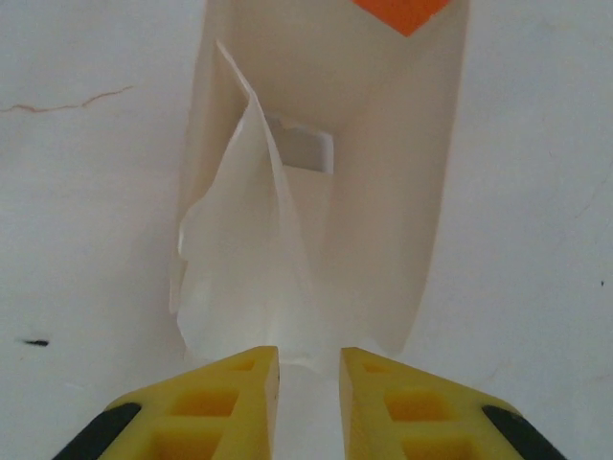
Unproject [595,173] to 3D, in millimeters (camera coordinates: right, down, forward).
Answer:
(222, -43, 285)

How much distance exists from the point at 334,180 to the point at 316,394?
4.59 inches

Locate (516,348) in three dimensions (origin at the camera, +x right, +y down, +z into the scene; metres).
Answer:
(0.143, 0.080, 0.252)

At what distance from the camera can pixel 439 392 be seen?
0.224 feet

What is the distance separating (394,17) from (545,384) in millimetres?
277

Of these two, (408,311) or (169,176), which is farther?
(408,311)

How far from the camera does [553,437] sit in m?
0.259

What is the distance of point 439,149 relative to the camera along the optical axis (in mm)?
234

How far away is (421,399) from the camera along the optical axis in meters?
0.070

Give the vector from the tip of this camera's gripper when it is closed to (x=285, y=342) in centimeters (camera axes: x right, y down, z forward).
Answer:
(-1.1, 2.5, 10.1)

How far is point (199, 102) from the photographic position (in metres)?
0.187

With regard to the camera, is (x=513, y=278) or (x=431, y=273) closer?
(x=431, y=273)

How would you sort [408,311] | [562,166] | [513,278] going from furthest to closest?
[562,166]
[513,278]
[408,311]

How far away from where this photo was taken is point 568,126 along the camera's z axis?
27.6 cm

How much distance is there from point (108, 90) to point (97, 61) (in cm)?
1.4

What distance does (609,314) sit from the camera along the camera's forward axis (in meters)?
0.284

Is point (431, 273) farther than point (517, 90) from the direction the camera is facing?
No

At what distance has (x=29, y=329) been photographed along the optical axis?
0.160 m

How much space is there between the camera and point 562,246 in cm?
27.0

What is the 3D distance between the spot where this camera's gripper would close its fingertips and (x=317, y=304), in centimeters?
10.9

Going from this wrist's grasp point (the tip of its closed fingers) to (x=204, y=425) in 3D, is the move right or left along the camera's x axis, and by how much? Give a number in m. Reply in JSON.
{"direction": "left", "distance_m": 0.017}

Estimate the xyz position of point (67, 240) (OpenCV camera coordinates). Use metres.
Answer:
(-0.105, 0.004, 0.166)

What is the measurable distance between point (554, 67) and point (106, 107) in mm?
299

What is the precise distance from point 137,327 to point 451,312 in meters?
0.180

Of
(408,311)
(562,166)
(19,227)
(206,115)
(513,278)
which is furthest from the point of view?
(562,166)

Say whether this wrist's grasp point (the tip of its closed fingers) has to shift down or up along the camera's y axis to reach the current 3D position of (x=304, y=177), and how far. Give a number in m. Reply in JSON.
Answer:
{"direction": "up", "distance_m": 0.062}

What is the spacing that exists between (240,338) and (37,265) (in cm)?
9.4
